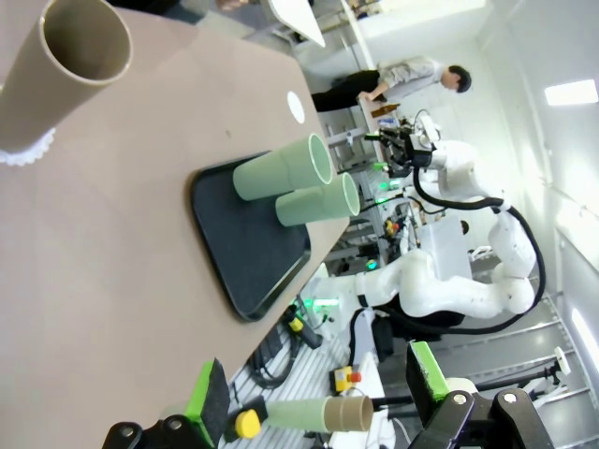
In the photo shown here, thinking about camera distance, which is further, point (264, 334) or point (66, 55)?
point (264, 334)

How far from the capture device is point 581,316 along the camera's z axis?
2.87 m

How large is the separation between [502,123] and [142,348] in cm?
494.1

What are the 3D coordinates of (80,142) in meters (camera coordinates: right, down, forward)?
(-0.250, -0.101, 0.327)

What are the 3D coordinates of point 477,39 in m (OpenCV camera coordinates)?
(2.433, -2.595, 3.671)

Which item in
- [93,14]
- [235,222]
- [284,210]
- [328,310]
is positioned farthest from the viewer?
[328,310]

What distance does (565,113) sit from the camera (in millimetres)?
2438

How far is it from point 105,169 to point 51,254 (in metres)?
0.13

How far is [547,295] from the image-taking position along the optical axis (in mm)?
3696

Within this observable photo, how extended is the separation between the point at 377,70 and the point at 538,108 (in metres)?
2.13

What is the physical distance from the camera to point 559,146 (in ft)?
9.09

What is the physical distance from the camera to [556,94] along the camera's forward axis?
2.45m

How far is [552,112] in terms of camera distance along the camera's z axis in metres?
2.67

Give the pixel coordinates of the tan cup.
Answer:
[65,66]

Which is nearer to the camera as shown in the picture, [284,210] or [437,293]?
[284,210]

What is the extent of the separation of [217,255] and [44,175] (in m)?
0.29

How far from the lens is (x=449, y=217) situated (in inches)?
97.16

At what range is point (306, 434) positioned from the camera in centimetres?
88.3
